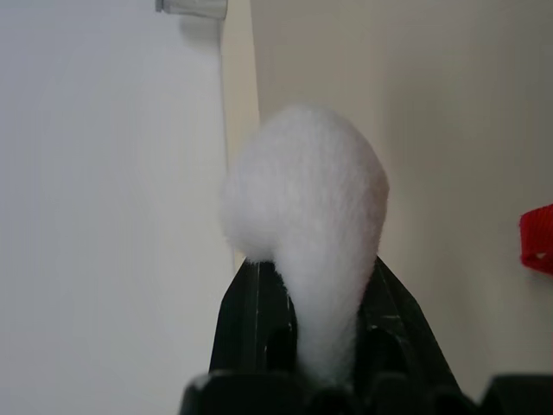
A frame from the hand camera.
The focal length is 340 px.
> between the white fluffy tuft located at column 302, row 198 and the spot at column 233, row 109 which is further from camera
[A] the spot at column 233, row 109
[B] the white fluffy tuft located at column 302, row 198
A
